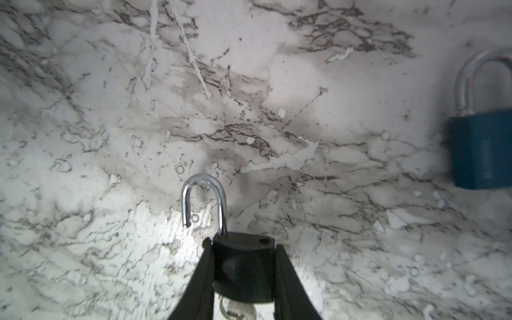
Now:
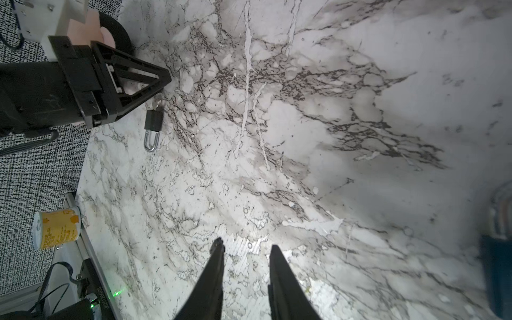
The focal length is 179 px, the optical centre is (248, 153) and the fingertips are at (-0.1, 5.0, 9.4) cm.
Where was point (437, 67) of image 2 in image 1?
out of view
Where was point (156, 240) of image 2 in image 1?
[1, 276]
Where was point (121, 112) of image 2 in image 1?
out of view
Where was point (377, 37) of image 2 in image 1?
out of view
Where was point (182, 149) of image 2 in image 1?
[24, 91]
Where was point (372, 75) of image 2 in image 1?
out of view
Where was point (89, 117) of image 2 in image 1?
out of view
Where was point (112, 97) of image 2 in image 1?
out of view
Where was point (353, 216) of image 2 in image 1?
[330, 134]
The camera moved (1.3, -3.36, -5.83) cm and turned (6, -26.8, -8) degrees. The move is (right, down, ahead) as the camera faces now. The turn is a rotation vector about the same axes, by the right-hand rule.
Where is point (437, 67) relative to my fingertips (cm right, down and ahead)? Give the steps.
In image 1: out of view, so can't triangulate
Estimated depth ≈ 11.0 cm
Right of the camera ≈ 11.6 cm
Down from the camera ≈ -5.0 cm
From the fingertips = (right, down, depth) − fingertips = (11.6, -5.0, 11.0) − (-0.1, 5.0, 9.4) = (11.7, -10.0, 1.6) cm
Between the fingers? no
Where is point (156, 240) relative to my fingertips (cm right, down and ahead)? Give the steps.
In image 1: (1, 276)
Lens distortion: small
Corrected for the turn = (1, 276) rotated by (-6, 26.8, 8) degrees = (140, 233)
Disparity in x = 140 − 156 = -16 px
Pixels from centre = 140 − 248 = -108 px
Depth = (focal length × move right − pixels from centre × move ahead) ÷ disparity = (179 × 1.3 − (-108) × (-5.83)) ÷ (-16) = (232.7 − 629.64) ÷ (-16) = -396.94 ÷ (-16) = 24.8 cm
Right of the camera ≈ -12.8 cm
Down from the camera ≈ 11.3 cm
From the fingertips = (right, down, depth) − fingertips = (-12.8, 11.3, 24.8) − (-0.1, 5.0, 9.4) = (-12.7, 6.3, 15.4) cm
Between the fingers? no
